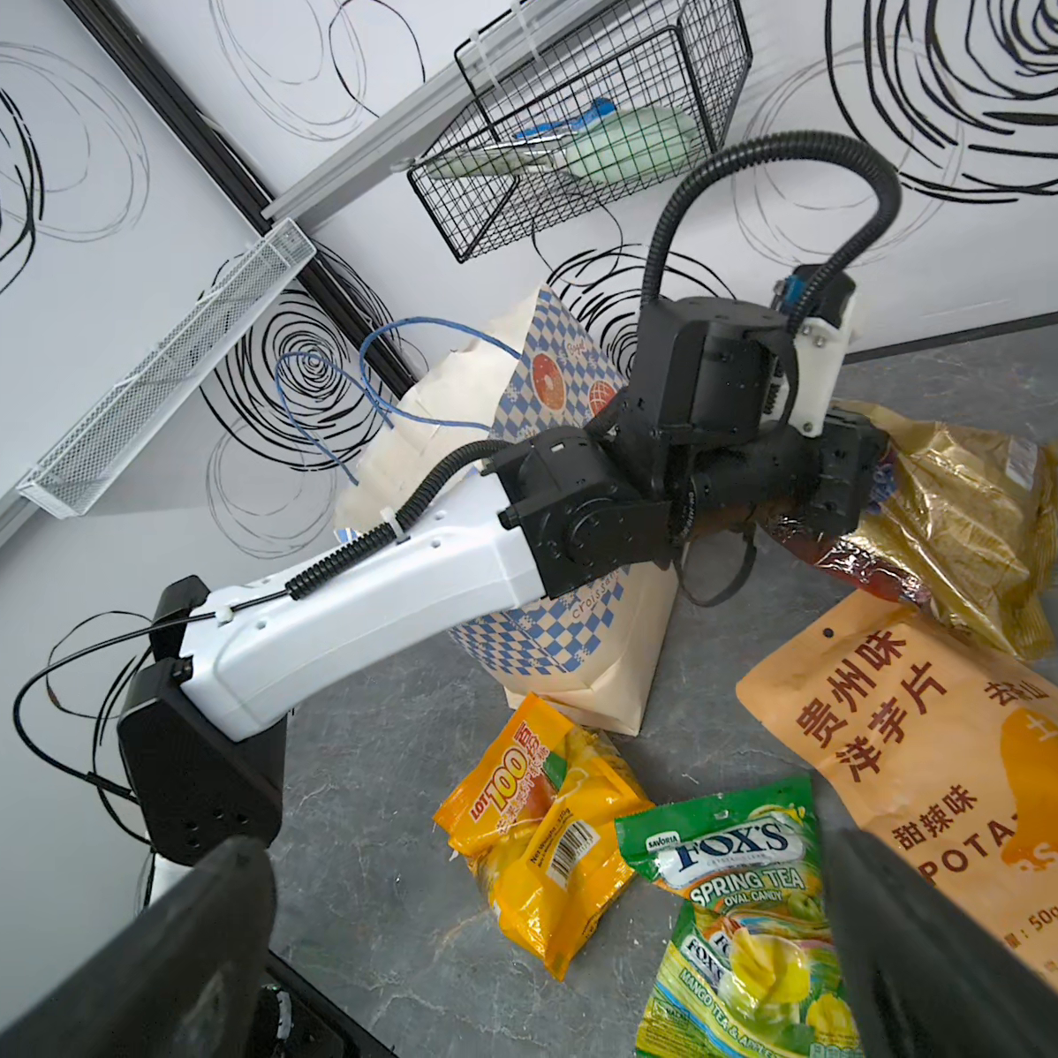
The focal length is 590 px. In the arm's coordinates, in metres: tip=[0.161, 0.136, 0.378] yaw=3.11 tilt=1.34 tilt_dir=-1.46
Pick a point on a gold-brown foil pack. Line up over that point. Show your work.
Gold-brown foil pack: at (975, 522)
Spot straight below the gripper: below the picture
Offset right in the picture ≈ 0.160 m
Offset up in the picture ≈ 0.249 m
Picture right, in the arm's axes = (cos(yaw), sin(yaw)) = (cos(3.11), sin(3.11)) = (-1.000, 0.032)
Picture up, in the arm's axes = (-sin(yaw), cos(yaw)) = (-0.032, -1.000)
Move = offset right · picture right + offset up · picture up = 0.160 · (-1.000, 0.032) + 0.249 · (-0.032, -1.000) = (-0.168, -0.244) m
Goal = tip + move = (0.161, 0.136) + (-0.168, -0.244) = (-0.007, -0.108) m
Length of the move = √((-0.168)² + (-0.244)²) = 0.296 m
Lined up to begin with (within 0.02 m)? 0.296 ≥ 0.02, so no
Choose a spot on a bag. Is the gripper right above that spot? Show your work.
Bag: at (571, 374)
Spot straight below the gripper: below the picture
Offset right in the picture ≈ -0.057 m
Offset up in the picture ≈ 0.417 m
Picture right, in the arm's axes = (cos(yaw), sin(yaw)) = (cos(3.11), sin(3.11)) = (-1.000, 0.032)
Picture up, in the arm's axes = (-sin(yaw), cos(yaw)) = (-0.032, -1.000)
Move = offset right · picture right + offset up · picture up = -0.057 · (-1.000, 0.032) + 0.417 · (-0.032, -1.000) = (0.044, -0.419) m
Goal = tip + move = (0.161, 0.136) + (0.044, -0.419) = (0.205, -0.283) m
Length of the move = √(0.044² + (-0.419)²) = 0.421 m
Lined up (within 0.02 m)? 0.421 ≥ 0.02, so no
